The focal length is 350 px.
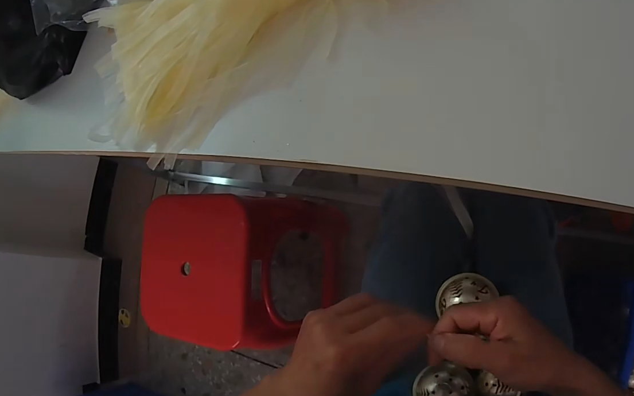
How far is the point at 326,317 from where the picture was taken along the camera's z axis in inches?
8.47

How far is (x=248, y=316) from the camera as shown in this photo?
0.57m

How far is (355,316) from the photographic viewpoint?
0.690 ft

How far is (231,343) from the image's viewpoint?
576mm

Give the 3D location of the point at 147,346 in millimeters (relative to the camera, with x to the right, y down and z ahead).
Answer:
(-697, 546, 1185)

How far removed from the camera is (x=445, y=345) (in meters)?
0.20

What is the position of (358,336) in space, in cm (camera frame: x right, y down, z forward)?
(2.1, 7.9, 19.1)

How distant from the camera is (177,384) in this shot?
44.03 inches

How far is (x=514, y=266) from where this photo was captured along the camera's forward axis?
32.8cm

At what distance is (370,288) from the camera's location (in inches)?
14.91

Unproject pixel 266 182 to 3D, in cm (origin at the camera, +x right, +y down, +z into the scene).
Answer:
(-15.7, -4.9, 107.8)

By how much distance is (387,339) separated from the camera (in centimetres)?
19.0
